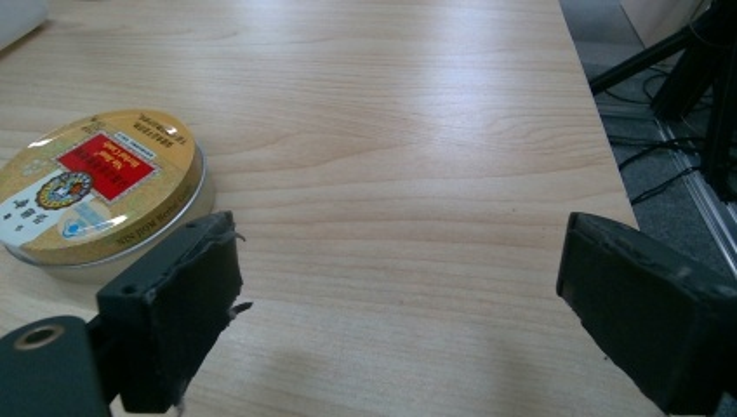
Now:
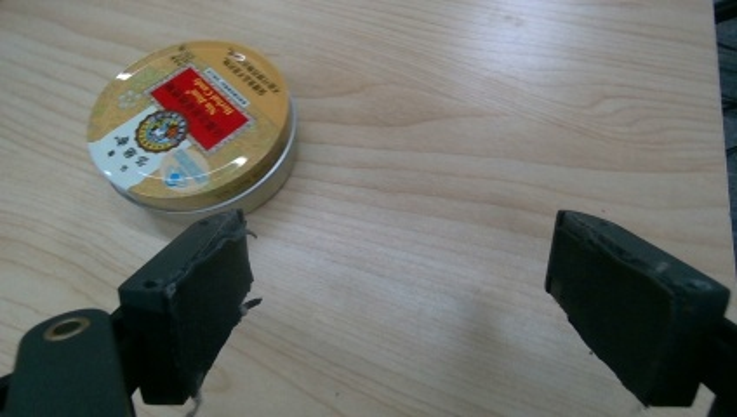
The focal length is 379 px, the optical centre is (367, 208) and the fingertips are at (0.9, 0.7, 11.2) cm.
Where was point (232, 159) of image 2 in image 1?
[135, 204]
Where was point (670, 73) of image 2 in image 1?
[550, 94]
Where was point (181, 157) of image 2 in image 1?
[82, 209]
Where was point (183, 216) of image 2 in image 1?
[84, 269]
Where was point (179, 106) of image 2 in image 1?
[86, 166]
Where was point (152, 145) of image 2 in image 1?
[52, 203]
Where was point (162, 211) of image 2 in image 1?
[61, 267]
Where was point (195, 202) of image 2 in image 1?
[94, 250]
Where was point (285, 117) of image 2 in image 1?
[191, 161]
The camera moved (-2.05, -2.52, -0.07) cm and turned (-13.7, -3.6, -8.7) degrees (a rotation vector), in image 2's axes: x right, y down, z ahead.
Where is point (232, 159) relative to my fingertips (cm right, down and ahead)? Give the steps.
In image 1: (135, 204)
Lens distortion: small
With the camera's turn undone = (135, 204) rotated by (13.7, 3.6, 8.7) degrees = (168, 79)
Shift in y = 79 - 159 = -80 px
Pixels from centre = 79 - 208 = -129 px
Depth = (focal length * move down - pixels from centre * move ahead) / shift = (379 * (-2.52) - (-129) * (-0.07)) / (-80) = (-955.08 - 9.03) / (-80) = -964.11 / (-80) = 12.1 cm
Right of the camera = (x - centre x) * depth / focal length = (232 - 367) * 12.1 / 379 = -4.3 cm
Down from the camera = (y - centre y) * depth / focal length = (159 - 208) * 12.1 / 379 = -1.6 cm
From the fingertips = (right, down, depth) - fingertips = (-4.3, -1.6, 12.1) - (0.9, 0.7, 11.2) = (-5.2, -2.3, 0.9) cm
Is that point where the fingertips would close? no
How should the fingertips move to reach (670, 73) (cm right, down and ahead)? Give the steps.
In image 1: (550, 94)
Lens distortion: small
With the camera's turn undone = (550, 94) rotated by (13.7, 3.6, 8.7) degrees = (626, 16)
Shift in y = 16 - 73 = -57 px
Pixels from centre = 16 - 208 = -192 px
Depth = (focal length * move down - pixels from centre * move ahead) / shift = (379 * (-2.52) - (-192) * (-0.07)) / (-57) = (-955.08 - 13.44) / (-57) = -968.52 / (-57) = 17.0 cm
Right of the camera = (x - centre x) * depth / focal length = (670 - 367) * 17.0 / 379 = 13.6 cm
Down from the camera = (y - centre y) * depth / focal length = (73 - 208) * 17.0 / 379 = -6.1 cm
From the fingertips = (right, down, depth) - fingertips = (13.6, -6.1, 17.0) - (0.9, 0.7, 11.2) = (12.7, -6.8, 5.8) cm
Is that point where the fingertips would close? no
